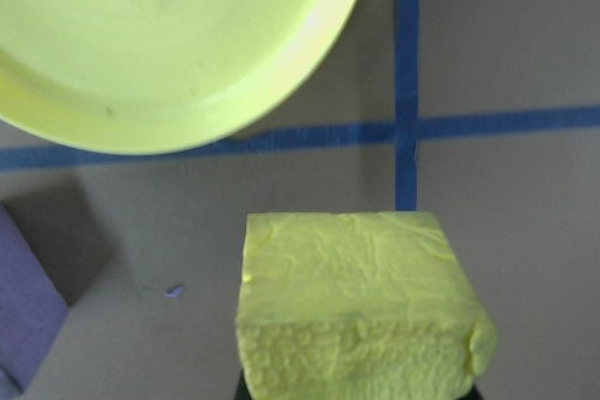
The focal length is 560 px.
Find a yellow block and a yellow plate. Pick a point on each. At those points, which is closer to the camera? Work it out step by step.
Yellow block: pixel (364, 327), depth ≈ 13.0 cm
Yellow plate: pixel (110, 24), depth ≈ 23.5 cm
Depths: 13.0 < 23.5
Closer: yellow block
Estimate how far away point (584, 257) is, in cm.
29.1
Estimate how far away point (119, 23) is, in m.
0.235
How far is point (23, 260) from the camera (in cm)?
26.2
